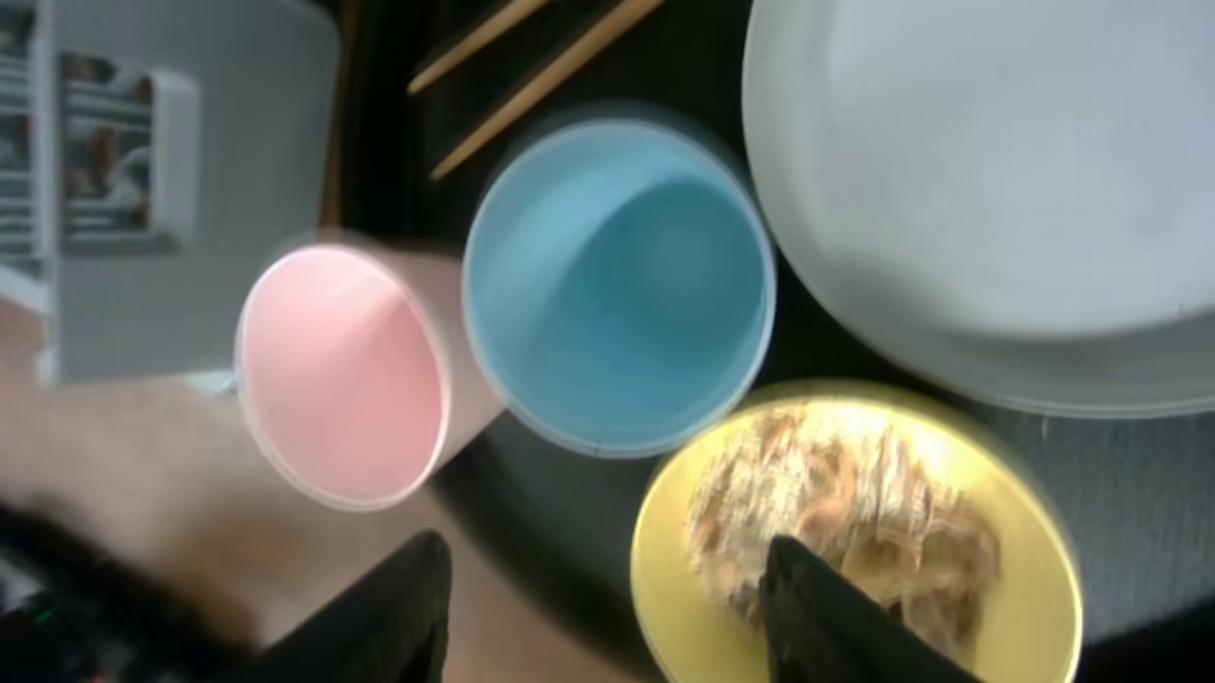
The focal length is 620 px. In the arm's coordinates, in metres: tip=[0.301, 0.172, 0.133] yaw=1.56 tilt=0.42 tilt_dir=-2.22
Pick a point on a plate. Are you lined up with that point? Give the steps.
Plate: at (980, 133)
Going straight down, the gripper lands at: (680, 448)
Gap right in the picture ≈ 0.071 m
Gap up in the picture ≈ 0.080 m
Picture right, in the arm's axes = (cos(yaw), sin(yaw)) = (cos(1.56), sin(1.56)) = (0.011, 1.000)
Picture up, in the arm's axes = (-sin(yaw), cos(yaw)) = (-1.000, 0.011)
Move = gap right * picture right + gap up * picture up = 0.071 * (0.011, 1.000) + 0.080 * (-1.000, 0.011) = (-0.079, 0.072) m
New position = tip + move = (0.301, 0.172) + (-0.079, 0.072) = (0.222, 0.244) m
Distance to move = sqrt((-0.079)^2 + 0.072^2) = 0.107 m
Lined up (within 0.02 m)? 0.107 >= 0.02, so no
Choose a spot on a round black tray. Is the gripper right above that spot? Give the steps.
Round black tray: at (542, 501)
Going straight down, the gripper lands at: (680, 448)
Gap right in the picture ≈ -0.077 m
Gap up in the picture ≈ -0.063 m
Picture right, in the arm's axes = (cos(yaw), sin(yaw)) = (cos(1.56), sin(1.56)) = (0.011, 1.000)
Picture up, in the arm's axes = (-sin(yaw), cos(yaw)) = (-1.000, 0.011)
Move = gap right * picture right + gap up * picture up = -0.077 * (0.011, 1.000) + (-0.063) * (-1.000, 0.011) = (0.062, -0.078) m
New position = tip + move = (0.301, 0.172) + (0.062, -0.078) = (0.363, 0.094) m
Distance to move = sqrt(0.062^2 + (-0.078)^2) = 0.100 m
Lined up (within 0.02 m)? 0.100 >= 0.02, so no
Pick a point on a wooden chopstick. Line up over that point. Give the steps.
Wooden chopstick: at (572, 65)
Going straight down, the gripper lands at: (680, 448)
Gap right in the picture ≈ -0.061 m
Gap up in the picture ≈ 0.108 m
Picture right, in the arm's axes = (cos(yaw), sin(yaw)) = (cos(1.56), sin(1.56)) = (0.011, 1.000)
Picture up, in the arm's axes = (-sin(yaw), cos(yaw)) = (-1.000, 0.011)
Move = gap right * picture right + gap up * picture up = -0.061 * (0.011, 1.000) + 0.108 * (-1.000, 0.011) = (-0.109, -0.060) m
New position = tip + move = (0.301, 0.172) + (-0.109, -0.060) = (0.192, 0.112) m
Distance to move = sqrt((-0.109)^2 + (-0.060)^2) = 0.124 m
Already lined up (within 0.02 m)? 0.124 >= 0.02, so no
